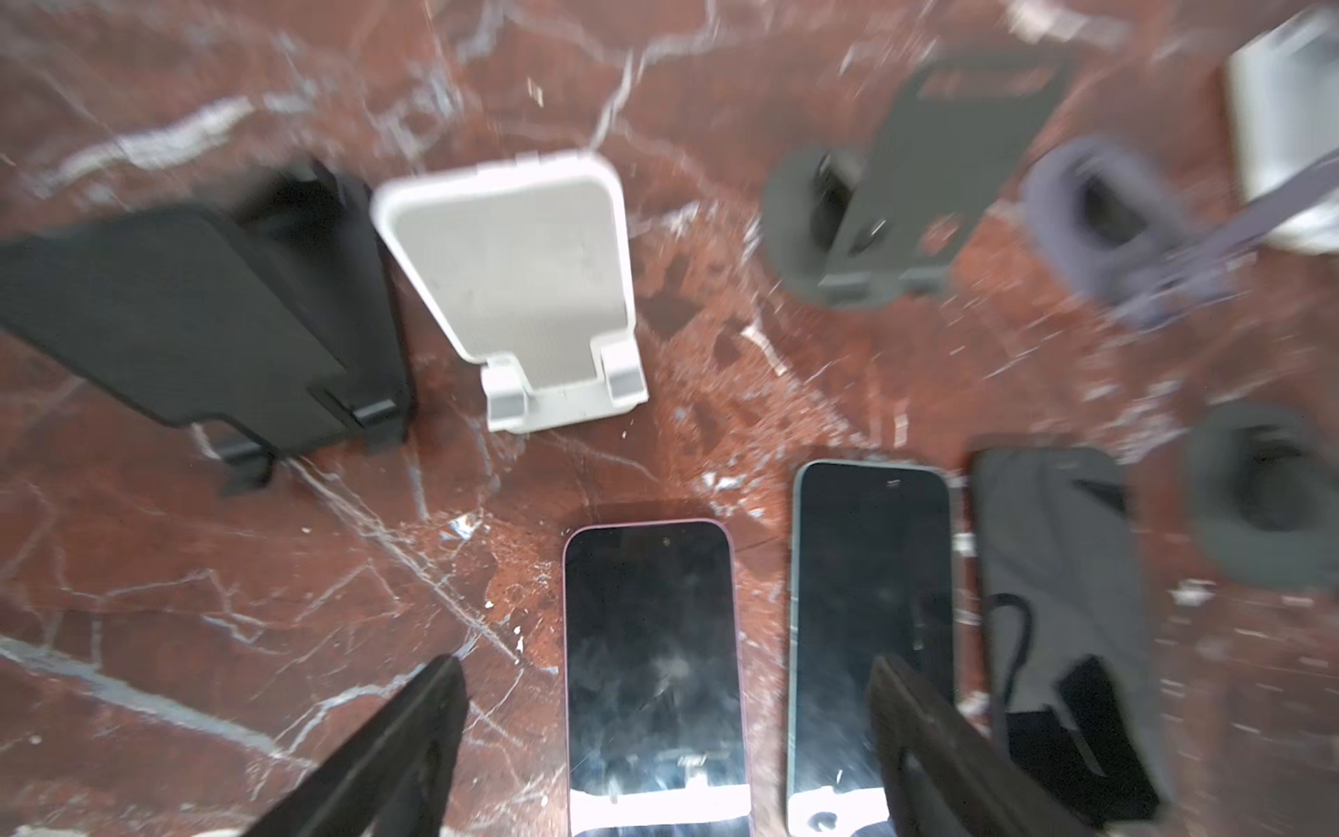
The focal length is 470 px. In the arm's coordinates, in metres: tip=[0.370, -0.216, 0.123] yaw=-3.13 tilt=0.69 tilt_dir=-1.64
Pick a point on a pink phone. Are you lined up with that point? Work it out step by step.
Pink phone: at (651, 615)
Going straight down, the gripper lands at: (646, 606)
Error right in the image ~ 0.003 m
Error up in the image ~ -0.004 m
Image right, in the arm's axes = (cos(yaw), sin(yaw)) = (cos(-3.13), sin(-3.13)) = (-1.000, -0.012)
Image up, in the arm's axes = (-sin(yaw), cos(yaw)) = (0.012, -1.000)
Move = error right * image right + error up * image up = 0.003 * (-1.000, -0.012) + (-0.004) * (0.012, -1.000) = (-0.003, 0.004) m
Target = tip + move = (0.370, -0.216) + (-0.003, 0.004) = (0.367, -0.212) m
Length of the move = sqrt((-0.003)**2 + 0.004**2) = 0.005 m
Lined up (within 0.02 m)? 0.005 < 0.02, so yes
